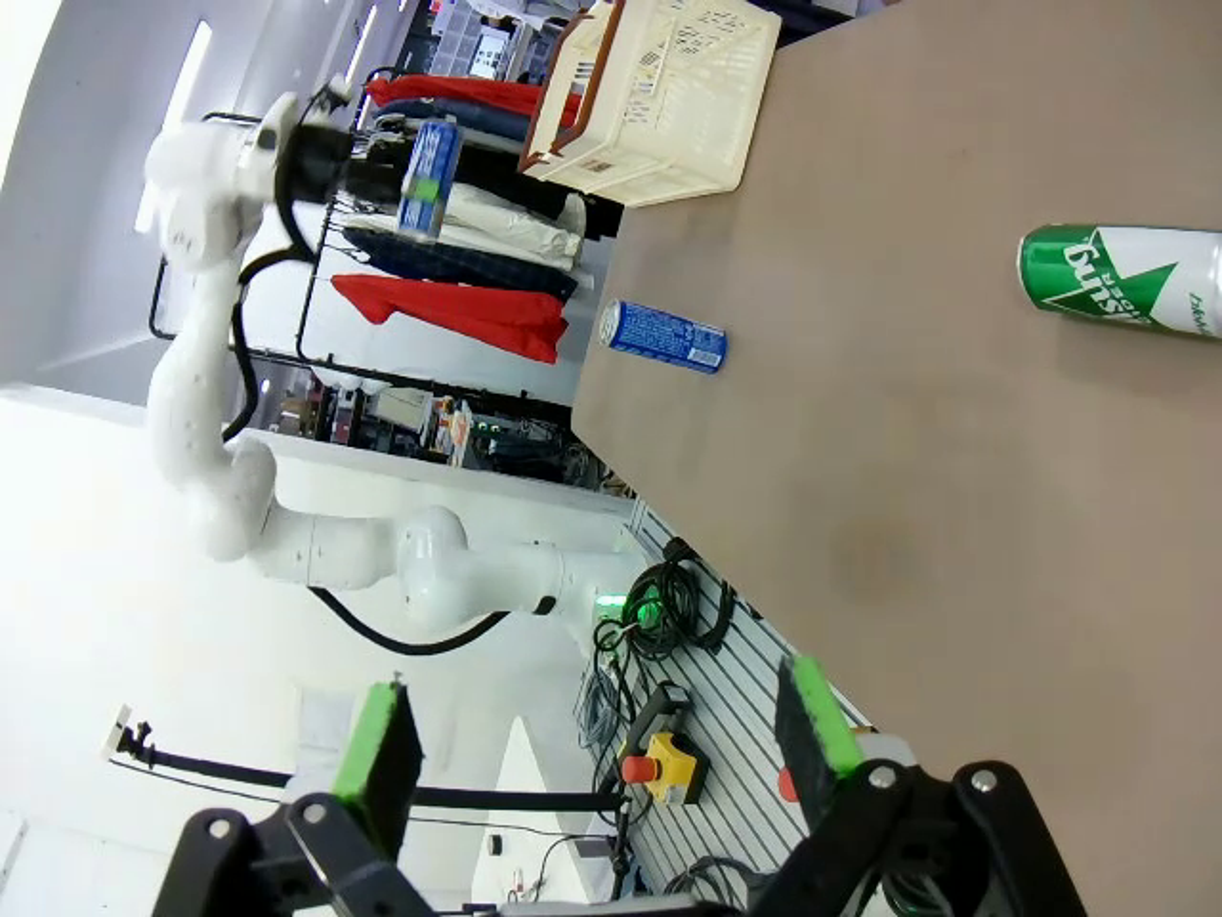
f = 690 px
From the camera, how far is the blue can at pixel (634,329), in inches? 27 inches
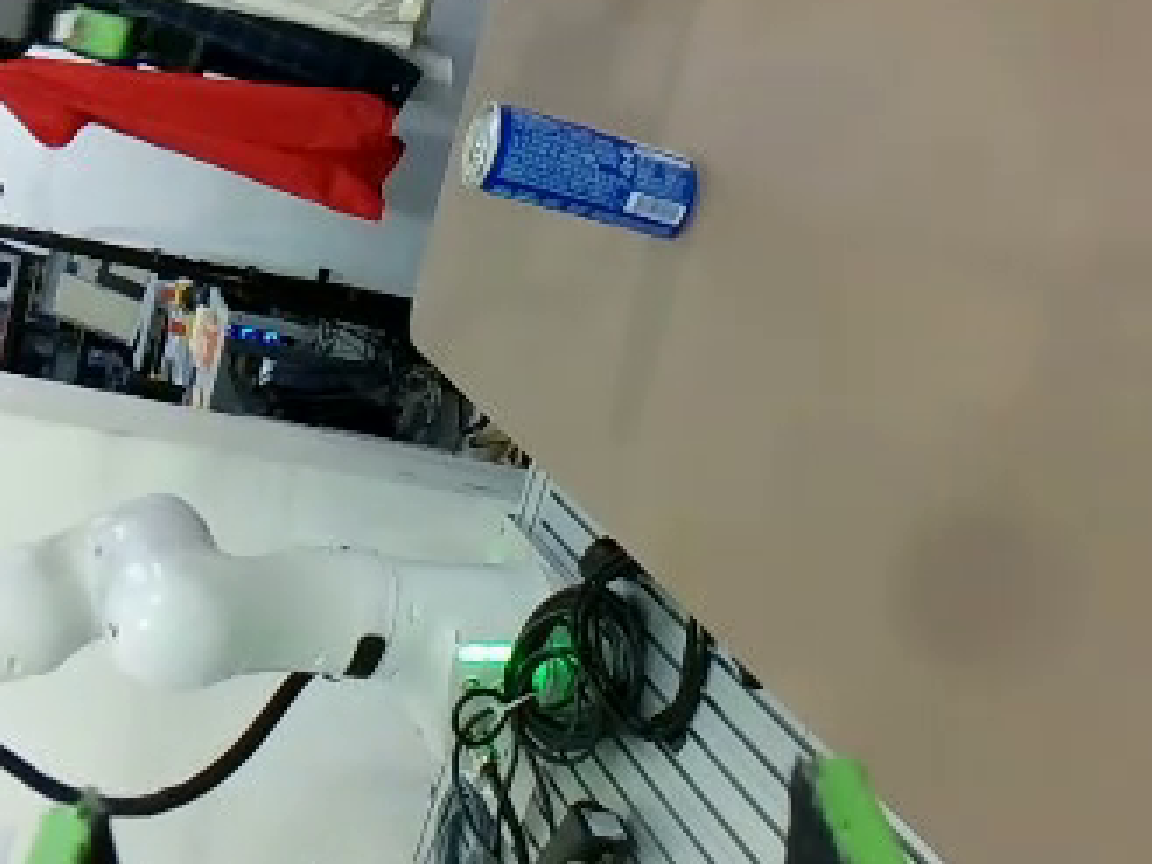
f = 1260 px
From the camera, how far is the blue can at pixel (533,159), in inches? 27 inches
